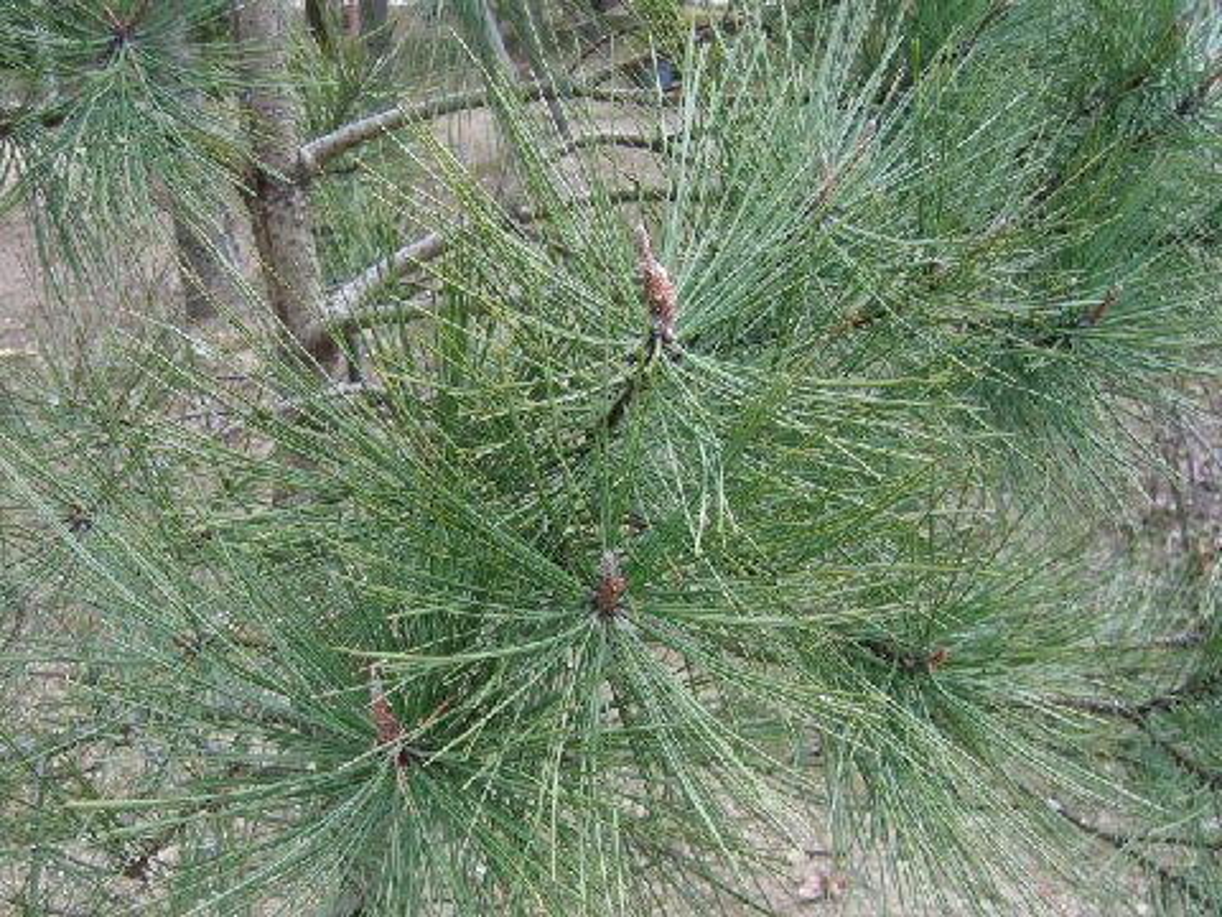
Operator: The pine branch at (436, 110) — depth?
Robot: 1.62 meters.
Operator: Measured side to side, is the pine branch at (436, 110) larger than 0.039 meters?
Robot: Nope.
